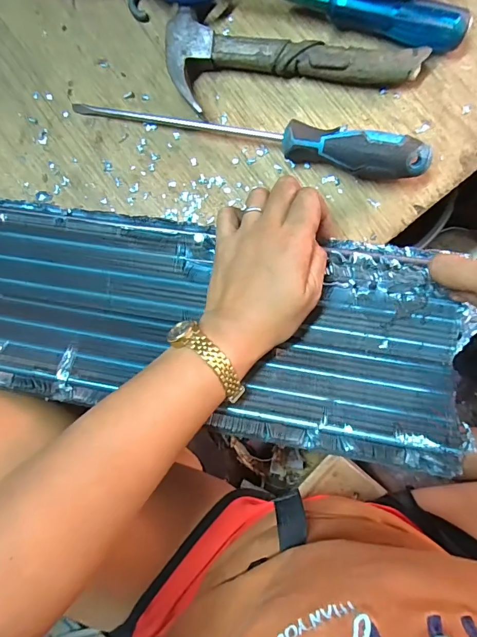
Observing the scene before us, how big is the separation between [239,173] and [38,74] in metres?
0.21

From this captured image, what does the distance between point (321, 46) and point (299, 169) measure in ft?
0.29

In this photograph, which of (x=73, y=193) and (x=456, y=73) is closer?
(x=456, y=73)

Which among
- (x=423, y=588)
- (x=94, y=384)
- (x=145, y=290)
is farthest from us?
(x=145, y=290)

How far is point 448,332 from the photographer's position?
0.29 meters

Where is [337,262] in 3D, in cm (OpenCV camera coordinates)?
(7.8, -4.4, 30.2)

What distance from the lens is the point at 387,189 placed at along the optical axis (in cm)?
31.6

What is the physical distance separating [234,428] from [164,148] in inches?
9.73

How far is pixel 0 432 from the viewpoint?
0.965 feet

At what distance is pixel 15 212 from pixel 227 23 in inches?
9.62

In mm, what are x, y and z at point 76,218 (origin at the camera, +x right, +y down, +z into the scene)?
(-141, -87, 334)

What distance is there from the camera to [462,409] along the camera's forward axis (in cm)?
64.0

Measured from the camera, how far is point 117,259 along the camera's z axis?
331 millimetres

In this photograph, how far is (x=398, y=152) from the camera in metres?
0.28

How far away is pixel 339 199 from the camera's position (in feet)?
1.06

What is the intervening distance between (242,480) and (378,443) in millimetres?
490

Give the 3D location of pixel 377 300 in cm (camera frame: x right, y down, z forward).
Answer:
(10.9, -1.4, 30.1)

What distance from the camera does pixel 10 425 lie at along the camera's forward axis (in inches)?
11.88

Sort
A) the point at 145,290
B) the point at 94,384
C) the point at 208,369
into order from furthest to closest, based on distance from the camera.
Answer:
the point at 145,290 → the point at 94,384 → the point at 208,369

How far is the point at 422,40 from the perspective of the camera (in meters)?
0.29

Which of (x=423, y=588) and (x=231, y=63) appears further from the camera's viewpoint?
(x=231, y=63)

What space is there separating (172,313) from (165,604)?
26.1 cm

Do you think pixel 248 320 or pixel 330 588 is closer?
pixel 330 588
